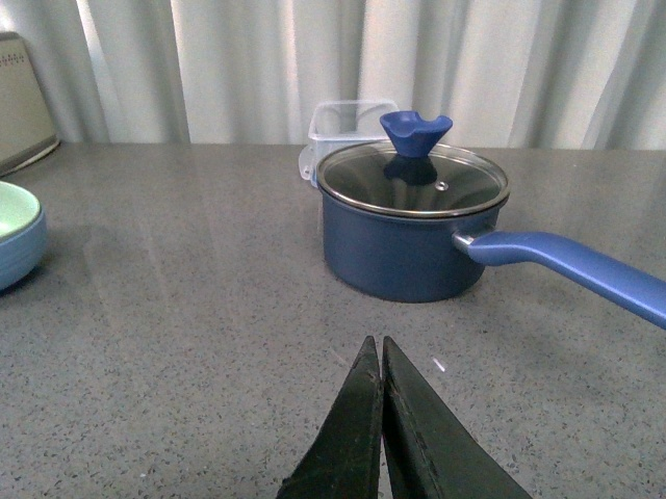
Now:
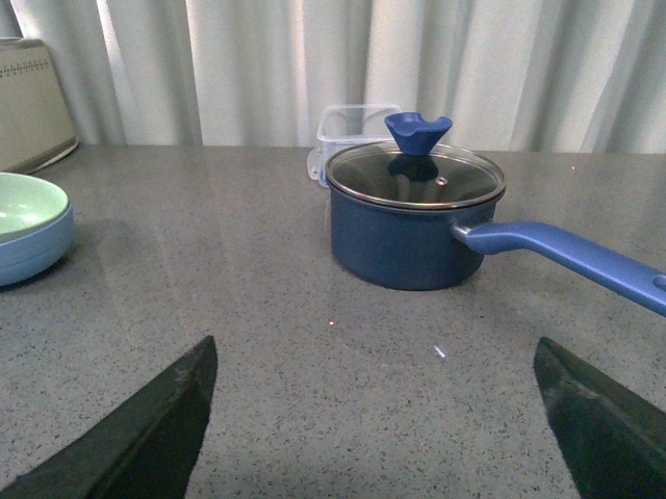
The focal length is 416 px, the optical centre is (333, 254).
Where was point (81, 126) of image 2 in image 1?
[62, 123]
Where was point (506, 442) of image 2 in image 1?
[516, 478]
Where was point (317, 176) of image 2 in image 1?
[309, 176]
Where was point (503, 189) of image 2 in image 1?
[507, 195]
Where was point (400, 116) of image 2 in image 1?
[396, 116]
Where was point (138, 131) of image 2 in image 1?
[123, 128]
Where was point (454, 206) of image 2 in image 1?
[455, 214]
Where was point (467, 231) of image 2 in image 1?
[470, 241]
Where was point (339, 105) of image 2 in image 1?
[332, 101]
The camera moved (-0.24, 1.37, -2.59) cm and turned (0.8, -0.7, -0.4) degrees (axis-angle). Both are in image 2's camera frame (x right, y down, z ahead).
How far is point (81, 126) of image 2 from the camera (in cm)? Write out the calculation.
Same point in image 1: (62, 123)
Lens distortion: small
With the camera's turn undone = (62, 123) rotated by (-0.8, 0.7, 0.4) degrees = (71, 129)
Disparity in x = 71 − 81 = -10 px
Pixels from centre = 71 − 333 = -262 px
Depth = (focal length × move right − pixels from centre × move ahead) ÷ disparity = (416 × (-0.24) − (-262) × (-2.59)) ÷ (-10) = (-99.84 − 678.58) ÷ (-10) = -778.42 ÷ (-10) = 77.8 cm
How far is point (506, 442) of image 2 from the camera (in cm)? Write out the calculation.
Same point in image 1: (516, 478)
Lens distortion: small
With the camera's turn undone = (516, 478) rotated by (-0.8, 0.7, 0.4) degrees = (522, 488)
Disparity in y = 488 − 442 = 46 px
Pixels from centre = 488 − 254 = 234 px
Depth = (focal length × move down − pixels from centre × move ahead) ÷ disparity = (416 × 1.37 − 234 × (-2.59)) ÷ 46 = (569.92 − (-606.06)) ÷ 46 = 1175.98 ÷ 46 = 25.6 cm
